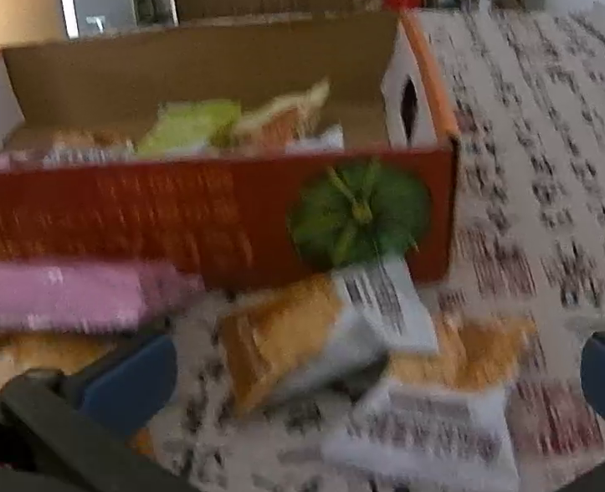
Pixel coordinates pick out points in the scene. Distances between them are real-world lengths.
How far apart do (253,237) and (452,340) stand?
0.094m

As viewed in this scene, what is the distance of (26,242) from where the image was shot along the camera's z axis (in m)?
0.269

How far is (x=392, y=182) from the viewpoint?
24.1cm

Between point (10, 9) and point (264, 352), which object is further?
point (10, 9)

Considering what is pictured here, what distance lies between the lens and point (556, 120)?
407mm

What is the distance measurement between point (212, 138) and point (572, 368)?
0.798ft

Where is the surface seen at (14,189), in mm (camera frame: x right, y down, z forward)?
(-127, -22, 252)

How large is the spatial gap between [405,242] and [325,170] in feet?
0.155

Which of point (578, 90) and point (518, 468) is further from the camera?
point (578, 90)

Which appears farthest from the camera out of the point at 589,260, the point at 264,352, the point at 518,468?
the point at 589,260

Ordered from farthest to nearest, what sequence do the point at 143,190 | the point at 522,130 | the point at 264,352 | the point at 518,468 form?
1. the point at 522,130
2. the point at 143,190
3. the point at 264,352
4. the point at 518,468

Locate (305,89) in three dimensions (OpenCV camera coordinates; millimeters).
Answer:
(1, -116, 454)

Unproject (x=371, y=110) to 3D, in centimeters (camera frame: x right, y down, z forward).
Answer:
(4.9, -9.7, 43.9)

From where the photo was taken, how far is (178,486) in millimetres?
65

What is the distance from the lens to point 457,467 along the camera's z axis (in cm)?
19.0

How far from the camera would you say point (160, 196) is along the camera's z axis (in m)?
0.250

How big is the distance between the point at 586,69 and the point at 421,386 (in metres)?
0.418

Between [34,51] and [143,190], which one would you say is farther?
[34,51]

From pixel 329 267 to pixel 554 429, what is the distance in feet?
0.380

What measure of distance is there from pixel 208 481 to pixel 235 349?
5.8 cm

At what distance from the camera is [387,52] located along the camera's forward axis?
1.421 ft

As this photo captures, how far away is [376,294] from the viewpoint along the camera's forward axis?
22.9 centimetres

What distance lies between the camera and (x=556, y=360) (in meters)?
0.226
